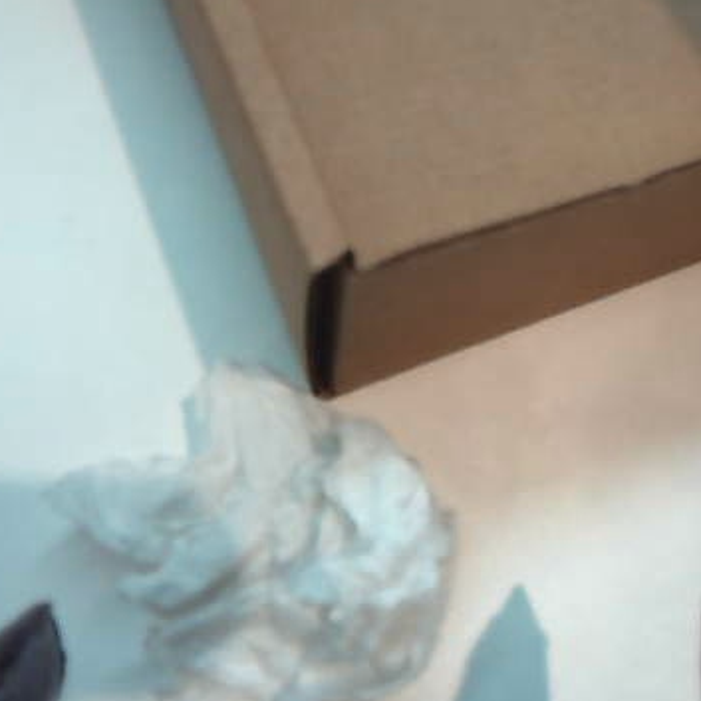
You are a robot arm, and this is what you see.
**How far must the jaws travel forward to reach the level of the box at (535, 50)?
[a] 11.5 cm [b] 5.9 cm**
a

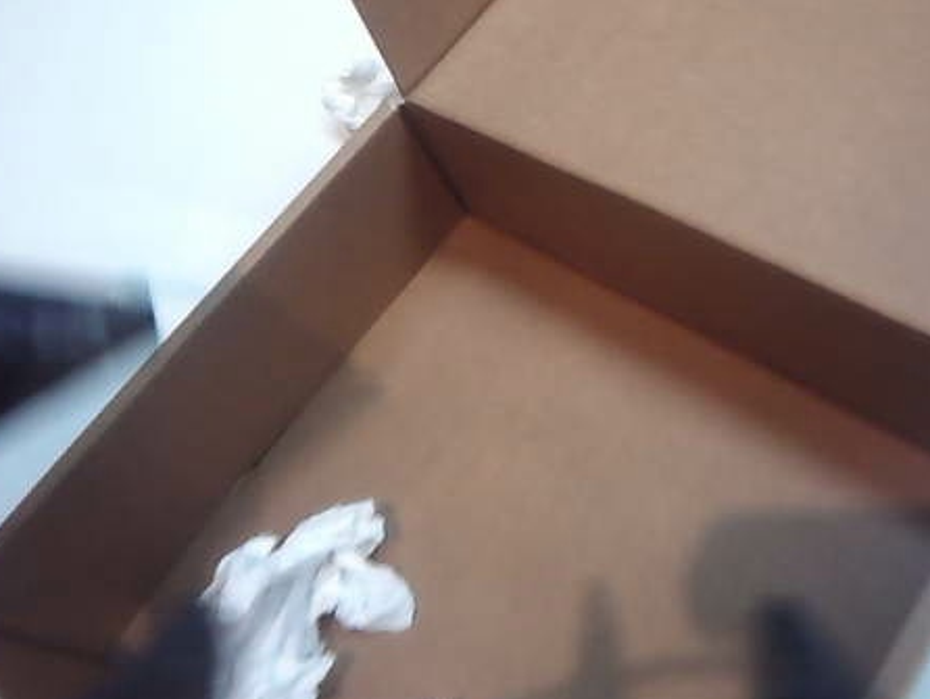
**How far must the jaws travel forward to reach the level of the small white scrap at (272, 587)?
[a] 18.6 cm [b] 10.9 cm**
b

